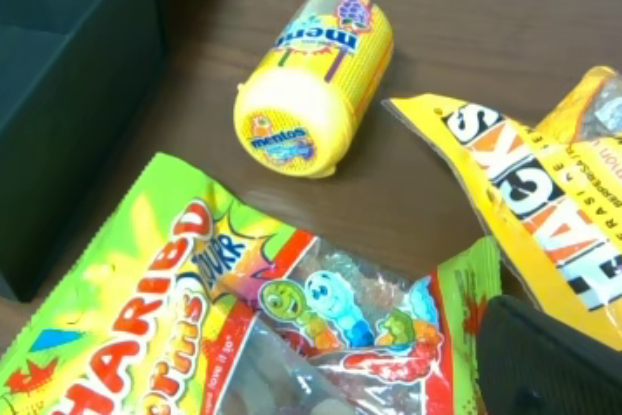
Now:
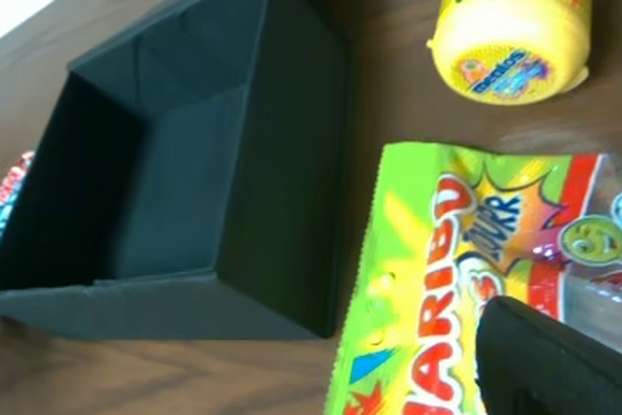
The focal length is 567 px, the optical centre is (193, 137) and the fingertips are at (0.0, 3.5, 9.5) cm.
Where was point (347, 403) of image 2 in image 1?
[18, 369]
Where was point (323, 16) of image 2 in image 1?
[159, 14]
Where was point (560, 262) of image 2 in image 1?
[254, 308]
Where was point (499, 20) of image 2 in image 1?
[302, 96]
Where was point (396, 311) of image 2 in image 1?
[102, 299]
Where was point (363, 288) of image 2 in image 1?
[81, 268]
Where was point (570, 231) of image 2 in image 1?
[271, 286]
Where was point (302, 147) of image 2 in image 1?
[88, 118]
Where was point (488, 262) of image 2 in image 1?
[204, 287]
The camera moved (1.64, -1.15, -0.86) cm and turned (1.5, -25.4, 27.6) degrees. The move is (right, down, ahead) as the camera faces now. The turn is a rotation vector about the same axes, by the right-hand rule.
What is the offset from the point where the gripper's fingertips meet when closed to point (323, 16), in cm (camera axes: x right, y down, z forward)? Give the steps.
In image 1: (159, 14)
Lens distortion: small
Corrected for the turn = (159, 14) rotated by (-1.5, 25.4, -27.6) degrees = (356, -8)
Shift in x = 356 - 323 = 33 px
Pixels from centre = 356 - 193 = 163 px
Depth = (focal length × move right - pixels from centre × move ahead) / shift = (567 × 1.64 - 163 × (-0.86)) / 33 = (929.88 - (-140.18)) / 33 = 1070.06 / 33 = 32.4 cm
Right of the camera = (x - centre x) × depth / focal length = (323 - 193) × 32.4 / 567 = 7.4 cm
Down from the camera = (y - centre y) × depth / focal length = (16 - 137) × 32.4 / 567 = -6.9 cm
Offset = (right, down, depth) - fingertips = (7.4, -6.9, 32.4) - (0.0, 3.5, 9.5) = (7.4, -10.4, 22.9) cm
Between the fingers? no
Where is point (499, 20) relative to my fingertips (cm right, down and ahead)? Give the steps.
In image 1: (302, 96)
Lens distortion: small
Corrected for the turn = (302, 96) rotated by (-1.5, 25.4, -27.6) degrees = (558, -19)
Shift in x = 558 - 499 = 59 px
Pixels from centre = 558 - 193 = 365 px
Depth = (focal length × move right - pixels from centre × move ahead) / shift = (567 × 1.64 - 365 × (-0.86)) / 59 = (929.88 - (-313.9)) / 59 = 1243.78 / 59 = 21.1 cm
Right of the camera = (x - centre x) × depth / focal length = (499 - 193) × 21.1 / 567 = 11.4 cm
Down from the camera = (y - centre y) × depth / focal length = (20 - 137) × 21.1 / 567 = -4.4 cm
Offset = (right, down, depth) - fingertips = (11.4, -4.4, 21.1) - (0.0, 3.5, 9.5) = (11.4, -7.9, 11.6) cm
Between the fingers? no
